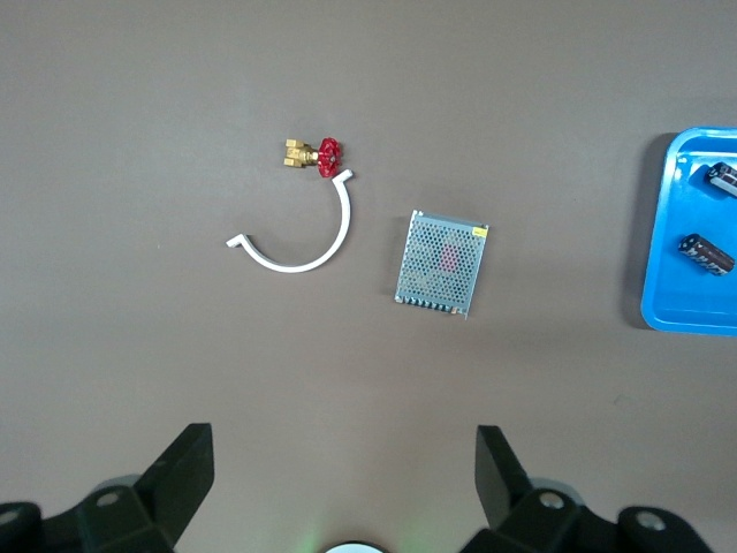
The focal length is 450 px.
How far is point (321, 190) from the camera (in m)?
0.62
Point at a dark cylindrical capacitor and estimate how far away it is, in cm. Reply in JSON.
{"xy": [694, 247], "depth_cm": 57.8}
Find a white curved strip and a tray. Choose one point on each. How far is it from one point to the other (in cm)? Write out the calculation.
White curved strip: pixel (238, 241), depth ~ 61.8 cm
Tray: pixel (684, 298), depth ~ 61.4 cm
Difference across the image ~ 62.4 cm
Depth difference = 61.8 - 61.4 = 0.4 cm
Total distance = sqrt(difference across the image**2 + depth difference**2) = sqrt(62.4**2 + 0.4**2) = 62.4 cm
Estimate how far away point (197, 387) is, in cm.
68.1
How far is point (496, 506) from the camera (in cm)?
12.5
